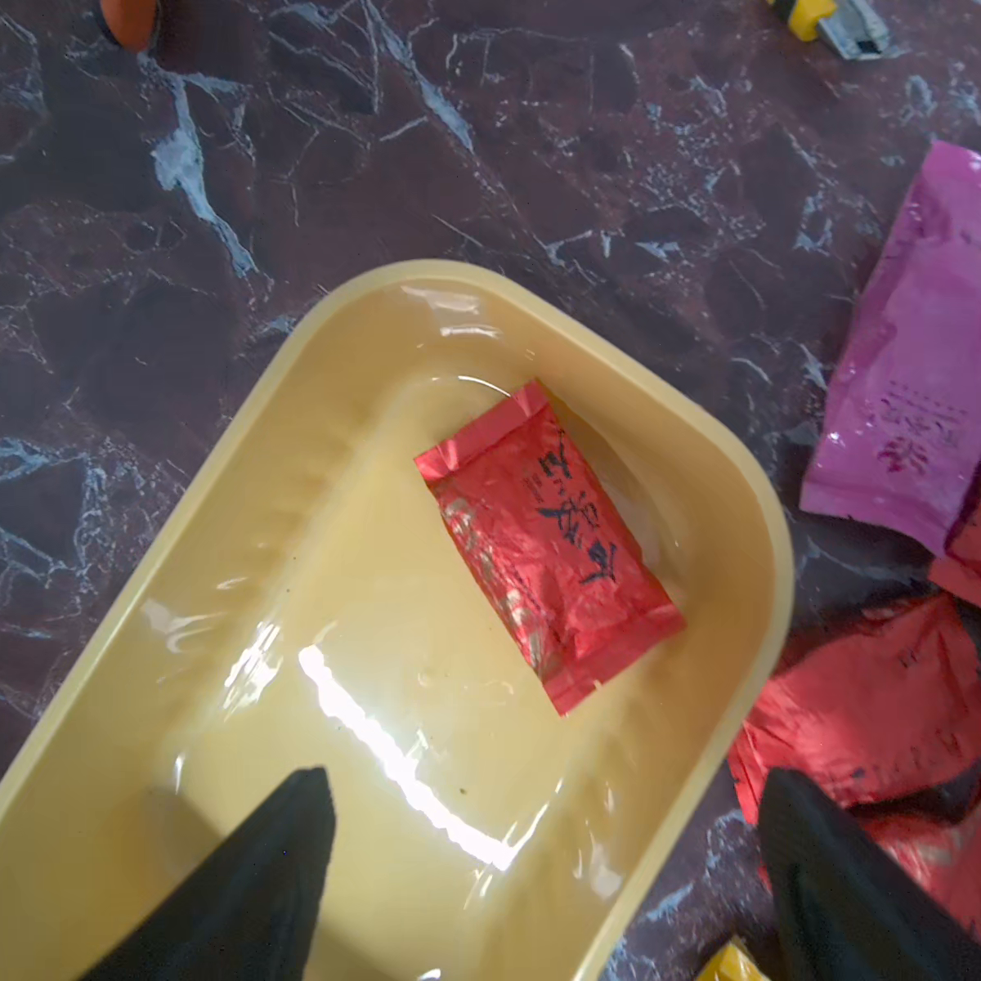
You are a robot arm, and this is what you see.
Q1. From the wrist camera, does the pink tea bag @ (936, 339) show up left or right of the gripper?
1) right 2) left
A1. 1)

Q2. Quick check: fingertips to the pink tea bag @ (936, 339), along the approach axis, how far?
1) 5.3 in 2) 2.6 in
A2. 1)

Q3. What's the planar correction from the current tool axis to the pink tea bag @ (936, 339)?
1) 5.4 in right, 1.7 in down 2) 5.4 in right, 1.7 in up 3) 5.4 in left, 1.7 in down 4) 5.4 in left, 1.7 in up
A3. 2)

